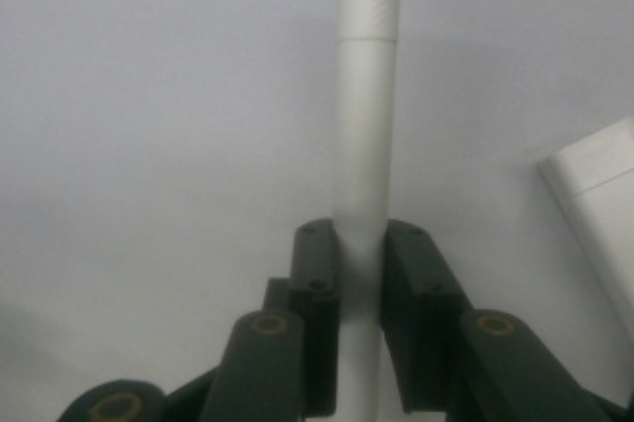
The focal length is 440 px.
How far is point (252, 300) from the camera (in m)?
0.156
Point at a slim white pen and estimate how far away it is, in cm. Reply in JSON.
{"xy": [363, 113], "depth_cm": 8.2}
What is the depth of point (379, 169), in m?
0.086
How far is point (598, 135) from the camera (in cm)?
10.3
